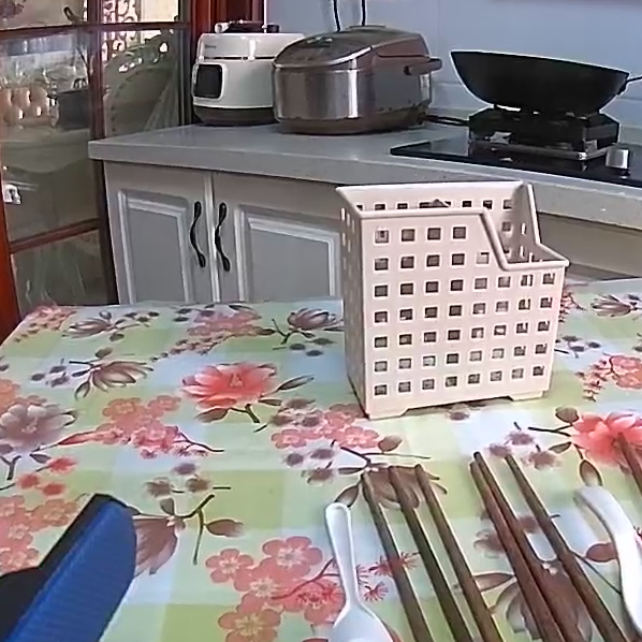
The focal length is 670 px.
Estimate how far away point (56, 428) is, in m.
0.43
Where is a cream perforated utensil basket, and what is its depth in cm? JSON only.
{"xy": [452, 289], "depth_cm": 44.0}
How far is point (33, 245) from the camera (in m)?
1.42
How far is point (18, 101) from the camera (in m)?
1.29
